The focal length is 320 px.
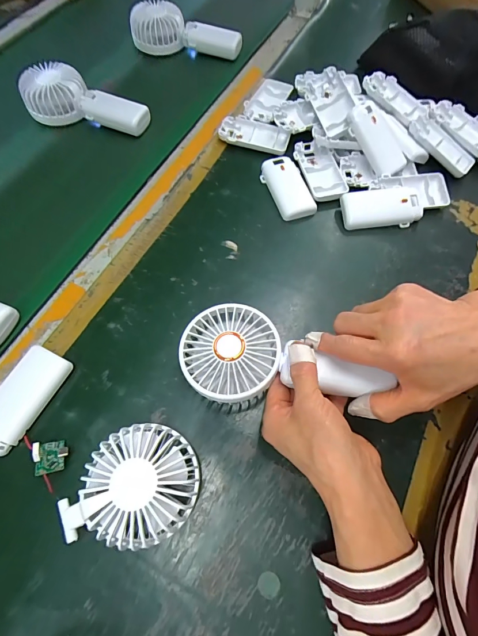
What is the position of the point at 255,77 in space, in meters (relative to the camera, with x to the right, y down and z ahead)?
(0.025, -0.372, 0.501)

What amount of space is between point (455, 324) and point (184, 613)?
0.285 meters

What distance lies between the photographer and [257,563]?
25.2 centimetres

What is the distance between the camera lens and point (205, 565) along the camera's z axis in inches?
9.94

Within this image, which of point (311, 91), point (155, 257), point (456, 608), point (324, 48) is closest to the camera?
point (456, 608)

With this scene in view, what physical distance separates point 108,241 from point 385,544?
37.3cm

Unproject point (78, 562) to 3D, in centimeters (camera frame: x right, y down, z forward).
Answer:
(-12.4, 18.9, 25.1)

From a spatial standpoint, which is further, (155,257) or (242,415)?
(155,257)

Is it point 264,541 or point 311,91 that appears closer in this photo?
point 264,541

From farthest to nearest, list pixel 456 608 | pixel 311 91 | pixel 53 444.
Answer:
pixel 311 91
pixel 53 444
pixel 456 608

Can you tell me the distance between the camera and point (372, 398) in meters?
0.244

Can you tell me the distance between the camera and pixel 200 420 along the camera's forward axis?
11.58 inches

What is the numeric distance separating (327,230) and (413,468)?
263mm

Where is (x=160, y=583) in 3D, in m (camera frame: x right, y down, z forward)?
(-0.060, 0.203, 0.248)

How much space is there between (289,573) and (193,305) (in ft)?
0.806

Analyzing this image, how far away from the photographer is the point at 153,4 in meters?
0.538

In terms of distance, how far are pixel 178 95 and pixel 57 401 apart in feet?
2.053

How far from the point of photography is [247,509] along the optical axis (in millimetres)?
268

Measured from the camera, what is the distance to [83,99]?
456 millimetres

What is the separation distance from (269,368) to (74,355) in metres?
0.193

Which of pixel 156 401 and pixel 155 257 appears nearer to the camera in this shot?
pixel 156 401

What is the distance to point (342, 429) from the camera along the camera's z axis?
0.716ft

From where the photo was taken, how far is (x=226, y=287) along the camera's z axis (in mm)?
353
